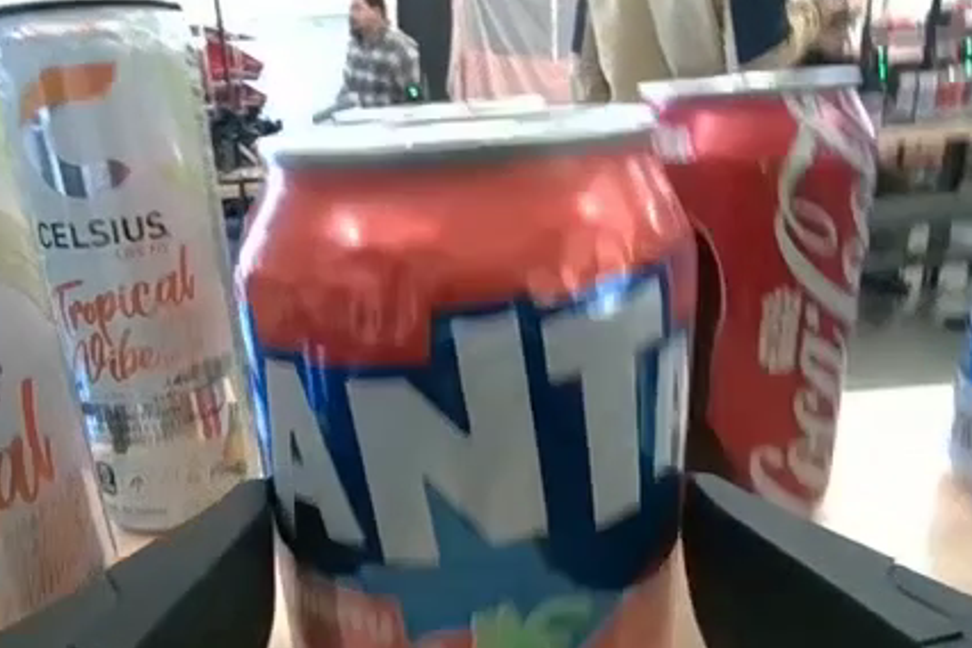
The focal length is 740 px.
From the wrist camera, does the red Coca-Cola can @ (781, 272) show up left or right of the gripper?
right

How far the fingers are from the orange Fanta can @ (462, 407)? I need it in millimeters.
31 millimeters

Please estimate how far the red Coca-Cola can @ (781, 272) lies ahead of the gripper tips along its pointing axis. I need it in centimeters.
8.5 centimeters

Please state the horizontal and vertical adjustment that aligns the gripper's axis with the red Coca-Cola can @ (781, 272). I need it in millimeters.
82 millimeters right and 20 millimeters up

